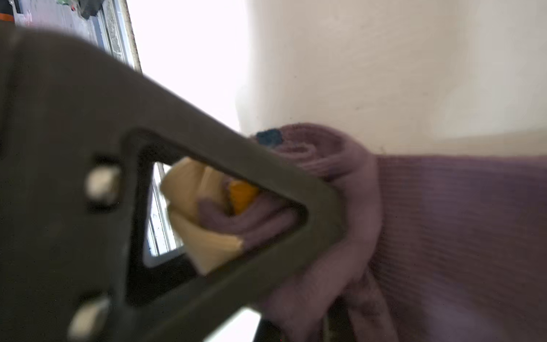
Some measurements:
Operator: What is the distance between the camera and pixel x=322, y=48?
Robot: 3.6 inches
Operator: Depth reading at pixel x=544, y=92?
Robot: 2.0 inches
Operator: In terms of distance from the camera, by what margin does pixel x=237, y=19 exceed pixel x=520, y=69?
Robot: 2.6 inches
Operator: Please give distance of pixel x=344, y=60 from pixel x=335, y=5.
Robot: 0.7 inches
